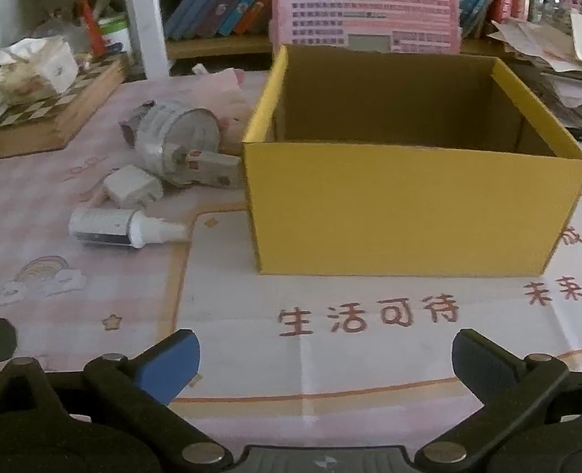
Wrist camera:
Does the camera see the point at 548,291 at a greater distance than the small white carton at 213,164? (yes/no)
No.

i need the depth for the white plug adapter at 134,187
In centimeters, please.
Its depth is about 37.4 centimeters.

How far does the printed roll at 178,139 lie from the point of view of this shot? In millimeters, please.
The printed roll at 178,139 sits about 370 millimeters away.

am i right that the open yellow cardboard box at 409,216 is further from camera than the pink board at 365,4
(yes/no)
No.

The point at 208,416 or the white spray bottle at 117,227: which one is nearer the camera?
It looks like the point at 208,416 is nearer.

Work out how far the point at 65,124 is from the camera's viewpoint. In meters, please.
The depth is 0.498 meters.

